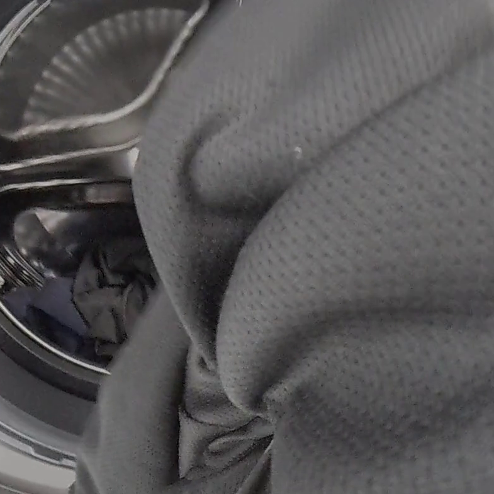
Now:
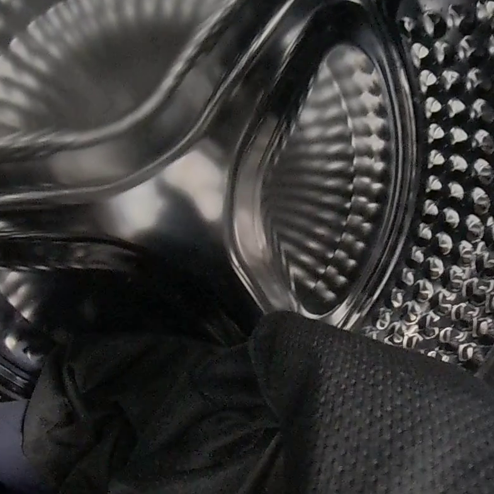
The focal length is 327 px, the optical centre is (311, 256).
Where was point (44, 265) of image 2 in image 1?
[86, 203]
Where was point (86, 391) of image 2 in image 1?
[113, 266]
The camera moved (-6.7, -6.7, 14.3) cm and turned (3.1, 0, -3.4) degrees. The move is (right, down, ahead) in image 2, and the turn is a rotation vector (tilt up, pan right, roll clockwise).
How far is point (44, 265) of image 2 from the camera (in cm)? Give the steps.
In image 1: (86, 203)
Lens distortion: too large to triangulate
Estimated depth ≈ 19.8 cm
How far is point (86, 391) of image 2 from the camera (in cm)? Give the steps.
In image 1: (113, 266)
Lens distortion: too large to triangulate
Estimated depth ≈ 14.9 cm
